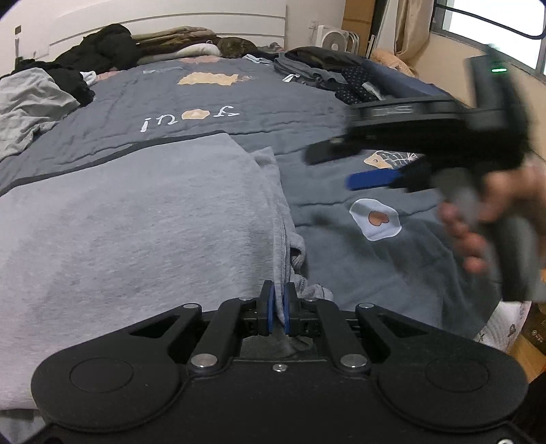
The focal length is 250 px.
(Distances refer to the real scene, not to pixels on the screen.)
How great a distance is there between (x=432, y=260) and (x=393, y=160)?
0.727ft

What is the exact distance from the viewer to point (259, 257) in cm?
18.0

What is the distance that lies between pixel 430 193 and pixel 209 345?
1.222 feet

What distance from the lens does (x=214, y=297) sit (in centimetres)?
16.0

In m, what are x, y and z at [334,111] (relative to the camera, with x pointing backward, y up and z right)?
(-0.547, 0.265, 0.130)

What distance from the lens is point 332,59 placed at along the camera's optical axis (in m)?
0.704

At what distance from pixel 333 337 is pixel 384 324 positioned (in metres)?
0.020

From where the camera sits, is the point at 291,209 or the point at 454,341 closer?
the point at 454,341

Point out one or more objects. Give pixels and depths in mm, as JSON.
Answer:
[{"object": "grey garment", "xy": [130, 219], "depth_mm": 193}, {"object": "headboard", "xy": [170, 18], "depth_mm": 1115}, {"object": "dark quilt", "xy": [212, 99], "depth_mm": 545}]

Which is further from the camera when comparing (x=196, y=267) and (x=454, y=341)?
(x=196, y=267)

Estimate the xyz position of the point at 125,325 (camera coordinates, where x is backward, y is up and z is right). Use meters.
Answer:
(-0.136, -0.066, -0.101)

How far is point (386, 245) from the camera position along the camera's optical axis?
0.246 m

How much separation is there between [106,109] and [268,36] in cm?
153.4

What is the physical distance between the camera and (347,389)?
0.169 ft

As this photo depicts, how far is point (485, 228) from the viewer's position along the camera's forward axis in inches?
5.29

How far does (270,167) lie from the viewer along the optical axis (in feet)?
0.929

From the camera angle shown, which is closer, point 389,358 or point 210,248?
point 389,358

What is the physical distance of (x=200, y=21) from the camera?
121.7cm
